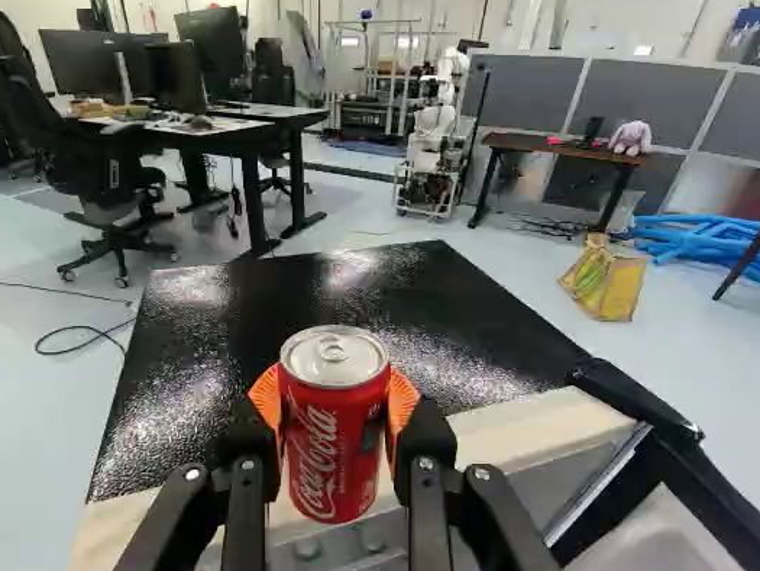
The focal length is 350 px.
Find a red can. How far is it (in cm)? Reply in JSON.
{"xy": [336, 368], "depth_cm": 16.8}
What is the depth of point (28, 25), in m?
4.067
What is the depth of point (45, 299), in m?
1.835
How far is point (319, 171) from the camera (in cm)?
419.0
